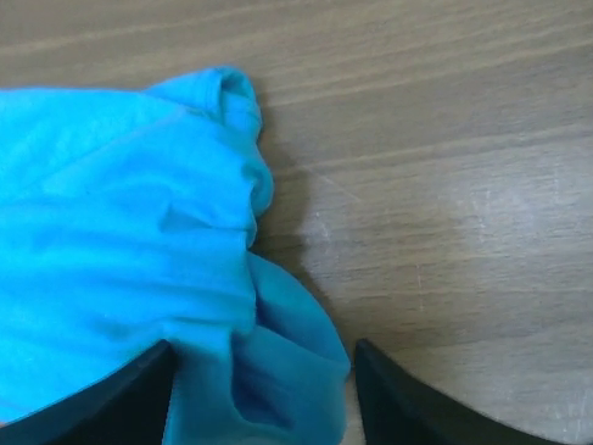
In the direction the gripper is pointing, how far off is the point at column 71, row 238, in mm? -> 31 millimeters
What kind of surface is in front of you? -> It is a brown surface with a wood-grain pattern.
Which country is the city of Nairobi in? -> Kenya
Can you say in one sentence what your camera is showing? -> My dark gripper fingers are over a piece of bright blue fabric on a brown wood-grain surface.
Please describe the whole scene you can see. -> A bright blue piece of cloth, folded and wrinkled, lies on the left side of a brown wood-grain surface. The two dark, blurry fingers of my gripper reach in from the bottom, with a bunched part of the cloth between them. The right side of the surface is bare.
